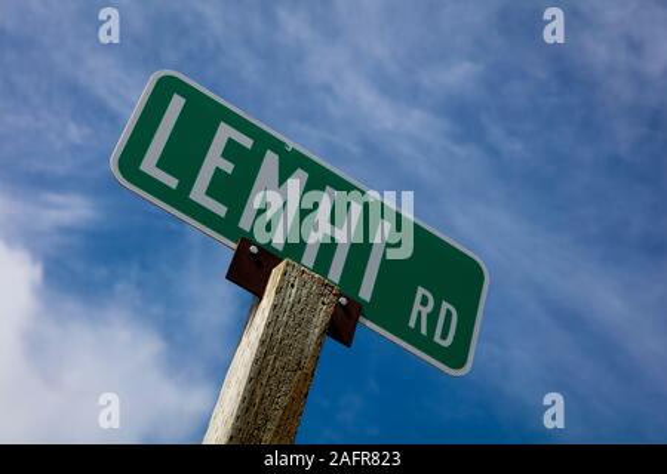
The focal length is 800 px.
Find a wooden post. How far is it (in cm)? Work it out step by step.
Pixel: (274, 360)
Edges: (240, 442), (310, 271)
Span in pixels = sqrt((310 - 240)**2 + (442 - 271)**2) = 185 px
Real span ~ 24.1 cm
Distance = focal length * real span / span in pixels = 800 * 24.1 / 185 = 104.2 cm
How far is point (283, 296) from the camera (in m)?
1.088
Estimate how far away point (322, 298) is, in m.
1.124
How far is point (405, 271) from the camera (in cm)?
130.8
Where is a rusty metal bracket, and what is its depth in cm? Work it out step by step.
Pixel: (257, 280)
Edges: (233, 256), (356, 328)
Span in pixels = sqrt((356 - 233)**2 + (328 - 256)**2) = 143 px
Real span ~ 20.6 cm
Distance = focal length * real span / span in pixels = 800 * 20.6 / 143 = 115.2 cm
